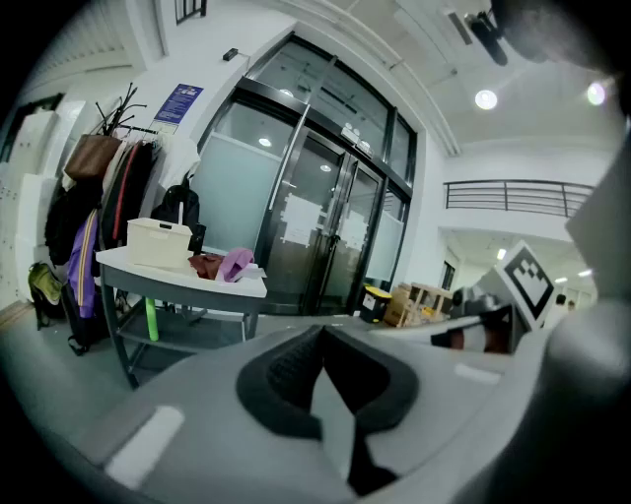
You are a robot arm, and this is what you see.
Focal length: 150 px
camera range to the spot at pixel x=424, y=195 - 2.69 meters.
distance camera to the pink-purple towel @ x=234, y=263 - 0.69 meters.
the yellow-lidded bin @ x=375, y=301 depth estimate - 2.27 meters.
